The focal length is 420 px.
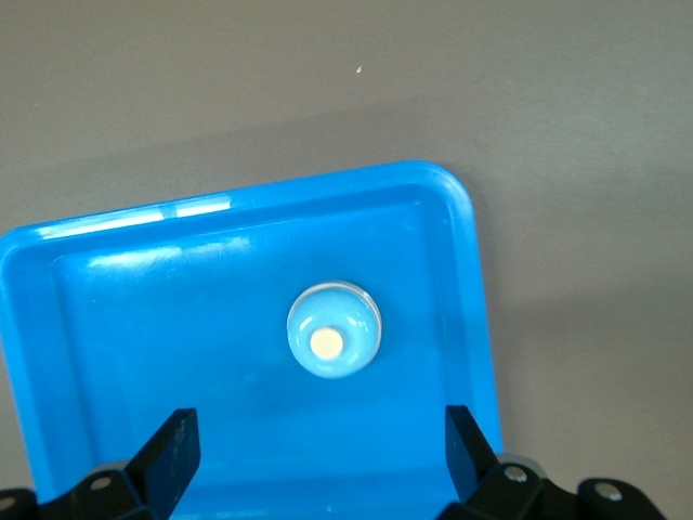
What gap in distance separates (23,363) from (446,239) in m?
0.303

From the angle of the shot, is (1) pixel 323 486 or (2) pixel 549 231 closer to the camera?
(2) pixel 549 231

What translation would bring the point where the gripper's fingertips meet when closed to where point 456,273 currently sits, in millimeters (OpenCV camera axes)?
(77, -52, 95)

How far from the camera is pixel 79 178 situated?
30.9 centimetres

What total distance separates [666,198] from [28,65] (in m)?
0.453

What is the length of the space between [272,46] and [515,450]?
330 mm

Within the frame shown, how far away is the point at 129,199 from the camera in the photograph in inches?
12.08

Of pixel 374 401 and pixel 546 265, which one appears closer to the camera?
pixel 546 265

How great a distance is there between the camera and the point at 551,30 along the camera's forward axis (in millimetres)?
265

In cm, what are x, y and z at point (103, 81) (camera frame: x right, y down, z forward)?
(-17.7, -13.0, 29.9)

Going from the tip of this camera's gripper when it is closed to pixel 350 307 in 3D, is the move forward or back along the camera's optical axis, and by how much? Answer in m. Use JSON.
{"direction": "forward", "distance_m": 0.102}

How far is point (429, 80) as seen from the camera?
27.6 centimetres

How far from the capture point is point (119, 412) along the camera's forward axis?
323 mm

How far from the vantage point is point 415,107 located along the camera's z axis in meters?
0.279

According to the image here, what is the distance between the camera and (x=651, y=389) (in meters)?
0.282

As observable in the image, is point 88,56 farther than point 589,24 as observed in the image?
Yes

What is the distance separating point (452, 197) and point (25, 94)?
1.042 ft

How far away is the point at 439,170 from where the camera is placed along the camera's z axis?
25.0 centimetres

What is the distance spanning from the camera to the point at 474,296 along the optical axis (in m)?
0.257

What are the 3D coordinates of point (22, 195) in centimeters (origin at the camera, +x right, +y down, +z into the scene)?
(-24.9, -5.0, 31.6)

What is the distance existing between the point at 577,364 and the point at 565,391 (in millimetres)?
21

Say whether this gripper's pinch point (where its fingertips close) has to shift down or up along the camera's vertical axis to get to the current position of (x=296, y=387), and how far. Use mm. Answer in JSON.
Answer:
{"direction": "down", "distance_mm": 32}

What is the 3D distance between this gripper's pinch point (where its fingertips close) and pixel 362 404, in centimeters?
14.7

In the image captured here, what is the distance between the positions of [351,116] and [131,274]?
0.197 meters

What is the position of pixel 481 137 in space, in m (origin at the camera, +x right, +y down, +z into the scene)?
(0.088, -0.082, 0.276)
